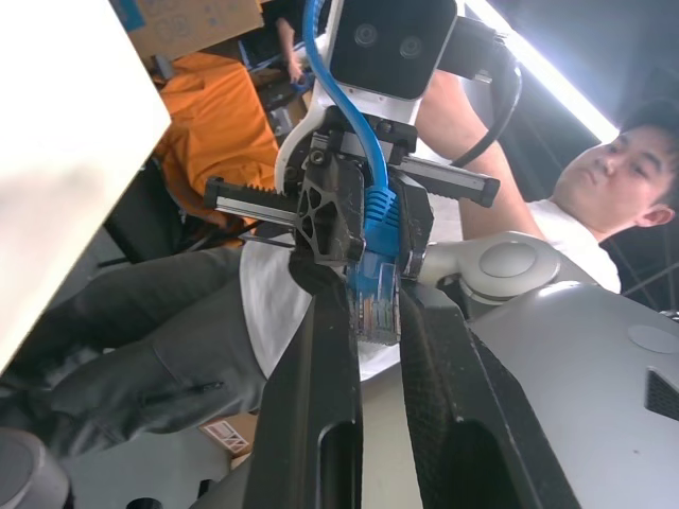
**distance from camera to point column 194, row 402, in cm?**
70

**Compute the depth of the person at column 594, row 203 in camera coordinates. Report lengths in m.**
0.73

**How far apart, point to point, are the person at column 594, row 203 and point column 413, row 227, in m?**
0.76

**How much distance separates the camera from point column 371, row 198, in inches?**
5

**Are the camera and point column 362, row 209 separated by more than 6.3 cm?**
Yes

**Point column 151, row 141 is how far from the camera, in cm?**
46

